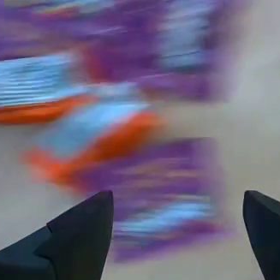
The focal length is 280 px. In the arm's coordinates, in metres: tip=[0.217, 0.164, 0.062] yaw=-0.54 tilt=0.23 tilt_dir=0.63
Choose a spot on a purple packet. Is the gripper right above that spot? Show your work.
Purple packet: pixel (160, 197)
Where the gripper would land: (161, 169)
Error right in the picture ≈ -0.001 m
Error up in the picture ≈ -0.019 m
Picture right, in the arm's axes = (cos(yaw), sin(yaw)) = (cos(-0.54), sin(-0.54)) = (0.858, -0.514)
Picture up, in the arm's axes = (-sin(yaw), cos(yaw)) = (0.514, 0.858)
Move = error right * picture right + error up * picture up = -0.001 * (0.858, -0.514) + (-0.019) * (0.514, 0.858) = (-0.011, -0.016) m
New position = tip + move = (0.217, 0.164) + (-0.011, -0.016) = (0.206, 0.148) m
Length of the move = sqrt((-0.011)^2 + (-0.016)^2) = 0.019 m
Lined up (within 0.02 m)? 0.019 < 0.02, so yes
